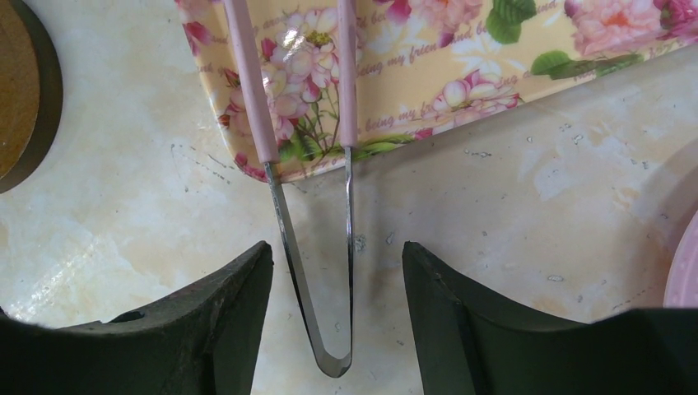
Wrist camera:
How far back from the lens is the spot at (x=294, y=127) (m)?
Its depth is about 0.156 m.
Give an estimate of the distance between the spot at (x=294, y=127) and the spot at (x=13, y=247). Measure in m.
About 0.159 m, straight-line.
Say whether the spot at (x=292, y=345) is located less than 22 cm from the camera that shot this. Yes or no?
Yes.
